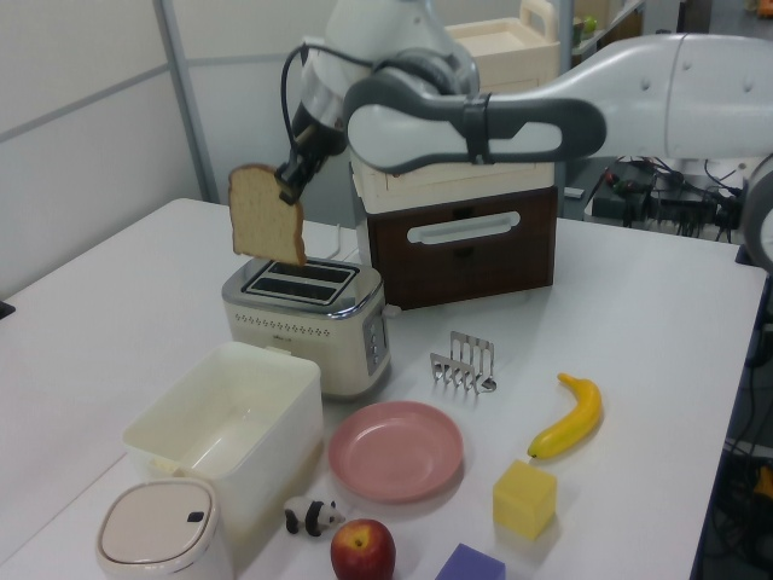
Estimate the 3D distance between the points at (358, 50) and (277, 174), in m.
0.209
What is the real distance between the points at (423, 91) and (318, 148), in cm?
21.9
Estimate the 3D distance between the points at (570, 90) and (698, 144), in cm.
12.1
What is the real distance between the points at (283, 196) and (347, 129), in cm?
28.8
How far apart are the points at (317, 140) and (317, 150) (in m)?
0.016
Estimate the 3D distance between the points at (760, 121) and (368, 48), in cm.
37.9
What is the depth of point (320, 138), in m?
0.878
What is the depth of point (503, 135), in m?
0.673
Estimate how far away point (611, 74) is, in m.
0.645
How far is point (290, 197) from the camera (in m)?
0.994
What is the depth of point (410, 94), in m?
0.699
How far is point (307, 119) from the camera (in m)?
0.869
